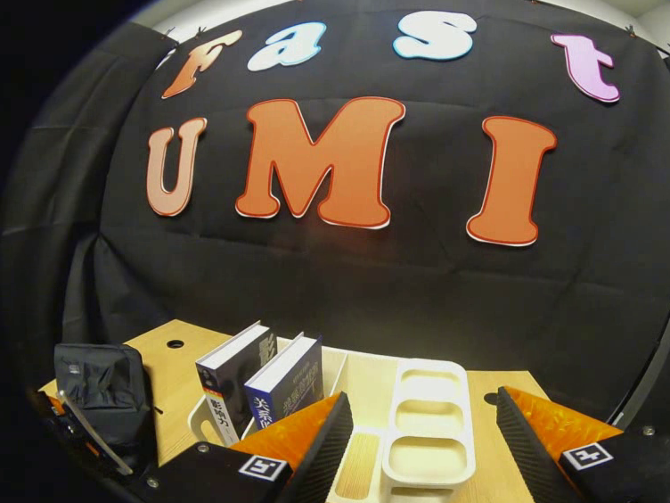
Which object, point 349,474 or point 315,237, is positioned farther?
point 315,237

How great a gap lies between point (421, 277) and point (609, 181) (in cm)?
49.4

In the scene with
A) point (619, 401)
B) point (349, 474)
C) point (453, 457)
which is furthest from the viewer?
point (619, 401)

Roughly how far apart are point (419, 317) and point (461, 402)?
1.010ft

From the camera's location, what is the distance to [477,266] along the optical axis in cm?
51.1

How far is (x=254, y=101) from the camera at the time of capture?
23.34 inches

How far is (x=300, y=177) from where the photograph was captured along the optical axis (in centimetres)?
57.7

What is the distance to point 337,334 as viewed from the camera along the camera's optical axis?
653mm

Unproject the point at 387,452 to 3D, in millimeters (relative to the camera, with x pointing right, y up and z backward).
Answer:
(37, -234, -223)

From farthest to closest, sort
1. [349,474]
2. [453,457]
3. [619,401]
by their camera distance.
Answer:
1. [619,401]
2. [349,474]
3. [453,457]

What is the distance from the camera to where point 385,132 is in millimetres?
507

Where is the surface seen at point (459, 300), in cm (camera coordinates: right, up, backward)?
(25.3, -11.4, -53.9)

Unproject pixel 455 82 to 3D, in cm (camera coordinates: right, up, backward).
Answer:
(21.3, 40.0, -44.8)

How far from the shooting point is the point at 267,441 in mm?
90

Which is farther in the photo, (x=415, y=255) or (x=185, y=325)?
(x=185, y=325)

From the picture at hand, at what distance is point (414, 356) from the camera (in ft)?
1.99

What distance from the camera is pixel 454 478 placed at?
169 mm

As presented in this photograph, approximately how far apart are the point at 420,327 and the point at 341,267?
22.8 centimetres

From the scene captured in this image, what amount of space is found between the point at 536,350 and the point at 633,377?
41.7cm

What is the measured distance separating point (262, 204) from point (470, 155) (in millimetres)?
450

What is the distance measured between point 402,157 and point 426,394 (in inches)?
18.23

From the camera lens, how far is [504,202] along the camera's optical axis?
0.47 metres
